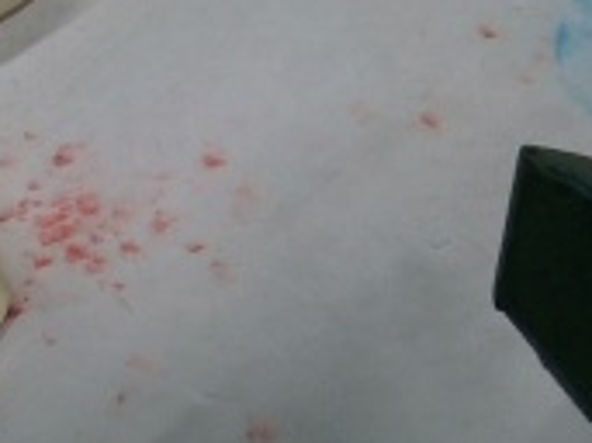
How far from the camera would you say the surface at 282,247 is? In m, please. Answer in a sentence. Seen from the camera, the surface at 282,247 lies at a depth of 0.145 m.
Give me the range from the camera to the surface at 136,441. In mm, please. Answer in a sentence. Along the camera's viewing axis, the surface at 136,441 is 124 mm out.
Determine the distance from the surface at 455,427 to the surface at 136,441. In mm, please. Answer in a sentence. The surface at 455,427 and the surface at 136,441 sit about 53 mm from each other.
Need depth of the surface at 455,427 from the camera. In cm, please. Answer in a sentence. In this image, the depth of the surface at 455,427 is roughly 12.6 cm.
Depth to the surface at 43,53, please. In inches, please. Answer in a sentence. The camera sees the surface at 43,53 at a depth of 6.9 in.
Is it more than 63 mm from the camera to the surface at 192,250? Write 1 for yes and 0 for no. 1
